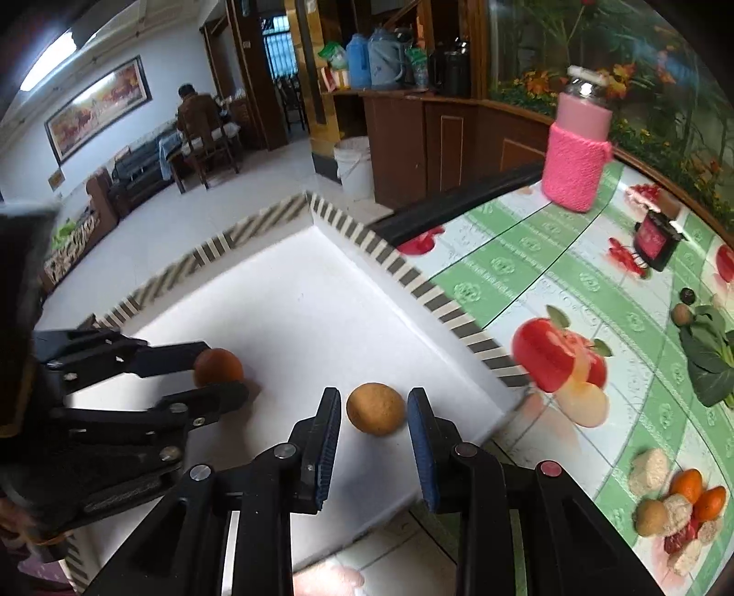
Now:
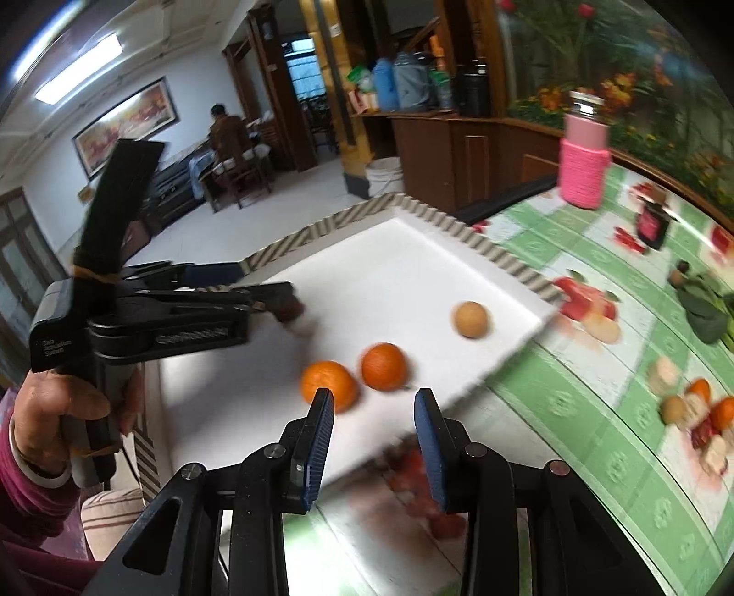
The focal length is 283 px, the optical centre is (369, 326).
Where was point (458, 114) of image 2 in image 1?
[434, 94]
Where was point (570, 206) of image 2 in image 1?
[555, 207]
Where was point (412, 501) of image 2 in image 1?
out of view
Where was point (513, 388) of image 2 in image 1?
hidden
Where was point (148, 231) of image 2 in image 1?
[115, 214]
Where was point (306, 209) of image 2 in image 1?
[272, 190]
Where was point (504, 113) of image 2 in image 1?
[485, 95]
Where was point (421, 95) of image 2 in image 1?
[395, 72]
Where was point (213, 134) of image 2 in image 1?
[181, 114]
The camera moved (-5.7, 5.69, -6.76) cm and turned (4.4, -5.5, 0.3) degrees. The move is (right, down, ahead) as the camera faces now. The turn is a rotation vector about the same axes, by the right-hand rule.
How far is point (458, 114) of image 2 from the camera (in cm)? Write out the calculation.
Same point in image 1: (434, 94)
Lens distortion: too large to triangulate
Depth ≈ 105.4 cm
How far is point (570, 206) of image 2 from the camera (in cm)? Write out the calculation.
Same point in image 1: (555, 207)
Lens distortion: too large to triangulate
Depth ≈ 32.6 cm
